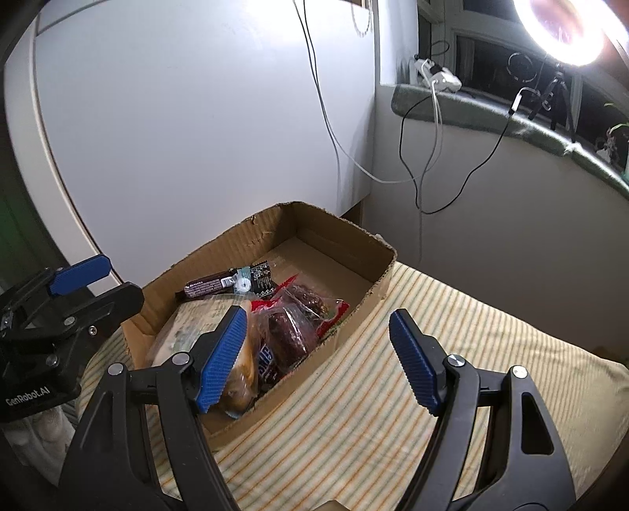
(1) Between the open cardboard box near [346, 236] and point [243, 180], which is at greater depth?
Solution: point [243, 180]
(2) Depth-wise, how much farther is point [375, 107] than point [457, 138]?
Solution: 0.092 metres
(3) Please report the distance between the lens and point [275, 159].
Solution: 0.372 metres
(4) The striped bed near [373, 399] to the open cardboard box near [346, 236], how far?
Solution: 0.181 metres
